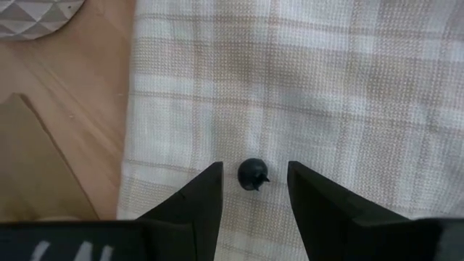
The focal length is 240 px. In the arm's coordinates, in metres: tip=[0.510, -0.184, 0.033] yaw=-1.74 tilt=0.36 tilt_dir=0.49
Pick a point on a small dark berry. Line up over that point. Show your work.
Small dark berry: pixel (252, 175)
Going straight down, the gripper lands at: (260, 169)
Error right in the image: about -0.004 m
Error up in the image: about -0.002 m
Image right, in the arm's axes = (cos(yaw), sin(yaw)) = (cos(-1.74), sin(-1.74)) = (-0.168, -0.986)
Image up, in the arm's axes = (-sin(yaw), cos(yaw)) = (0.986, -0.168)
Move = error right * image right + error up * image up = -0.004 * (-0.168, -0.986) + (-0.002) * (0.986, -0.168) = (-0.001, 0.004) m
New position = tip + move = (0.510, -0.184) + (-0.001, 0.004) = (0.509, -0.180) m
Distance to move = sqrt((-0.001)^2 + 0.004^2) = 0.004 m
Lined up to begin with (within 0.02 m)? 0.004 < 0.02, so yes
